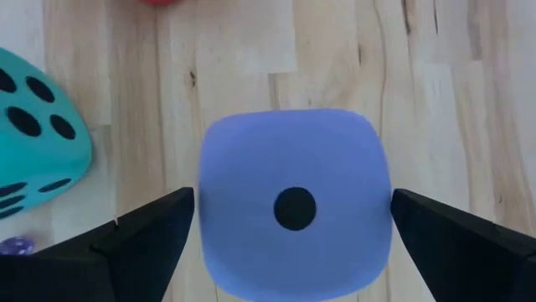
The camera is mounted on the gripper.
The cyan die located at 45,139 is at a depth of 6 in.
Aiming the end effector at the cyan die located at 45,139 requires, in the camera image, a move up.
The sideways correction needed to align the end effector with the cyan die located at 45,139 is 5 in left.
